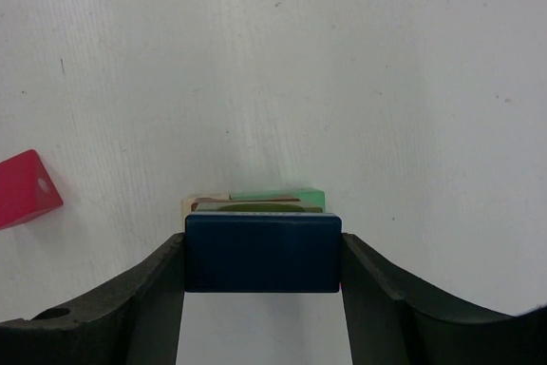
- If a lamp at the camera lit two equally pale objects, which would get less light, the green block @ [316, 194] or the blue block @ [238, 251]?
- The green block.
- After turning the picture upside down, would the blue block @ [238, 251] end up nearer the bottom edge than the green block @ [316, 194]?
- No.
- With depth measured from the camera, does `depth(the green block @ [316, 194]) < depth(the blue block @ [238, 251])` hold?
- No.
